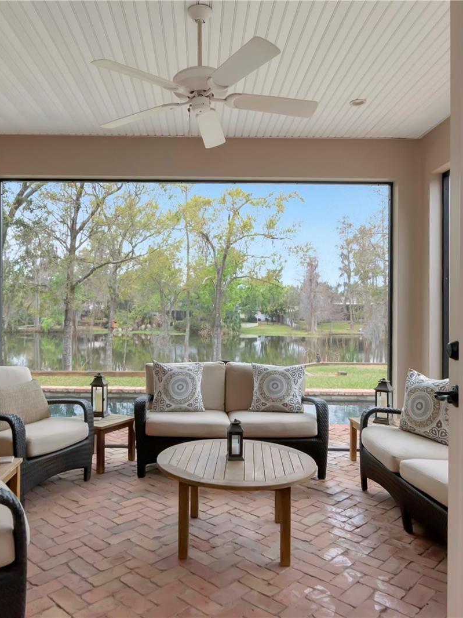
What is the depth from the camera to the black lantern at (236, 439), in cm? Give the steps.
Opposite edges: (235, 419), (235, 460)
Actual size parallel to the image plane ≈ 24.4 cm
Size in pixels = 460 - 419 = 41 px
Focal length ≈ 460 px
Distance = focal length · actual size / size in pixels = 460 · 24.4 / 41 = 273.8 cm
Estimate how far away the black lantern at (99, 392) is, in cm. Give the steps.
Opposite edges: (99, 372), (98, 417)
Actual size parallel to the image plane ≈ 40.6 cm
Size in pixels = √((99 - 98)² + (417 - 372)²) = 45 px
Distance = focal length · actual size / size in pixels = 460 · 40.6 / 45 = 415.0 cm
